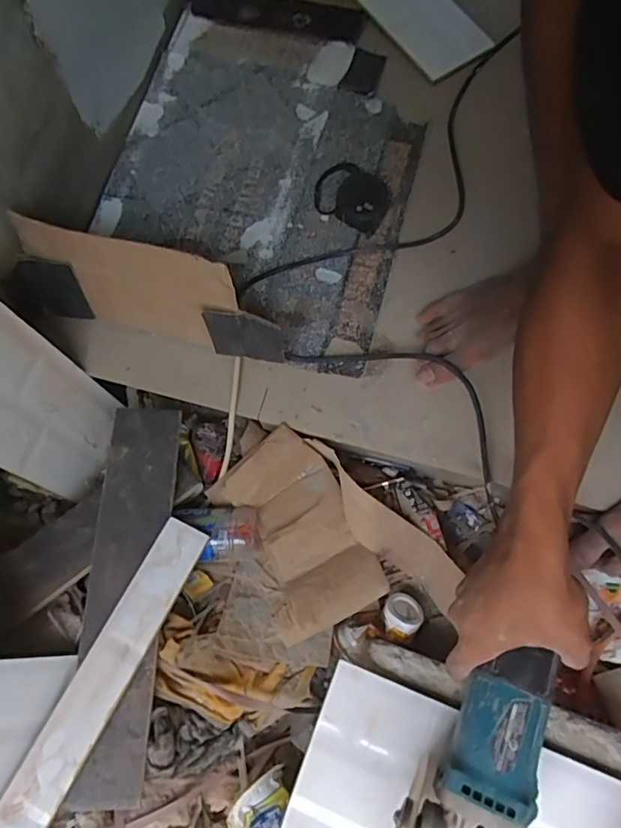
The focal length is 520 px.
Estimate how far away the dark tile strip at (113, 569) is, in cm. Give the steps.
Edge pixels: (144, 409), (101, 811)
Real size ≈ 42.9 cm
Size in pixels = sqrt((144 - 101)^2 + (811 - 409)^2) = 404 px
Distance from the camera = focal length * real size / size in pixels = 520 * 42.9 / 404 = 55.2 cm
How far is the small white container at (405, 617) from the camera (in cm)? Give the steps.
Edge pixels: (403, 592), (403, 643)
Real size ≈ 5.4 cm
Size in pixels = 643 - 592 = 51 px
Distance from the camera = focal length * real size / size in pixels = 520 * 5.4 / 51 = 55.1 cm
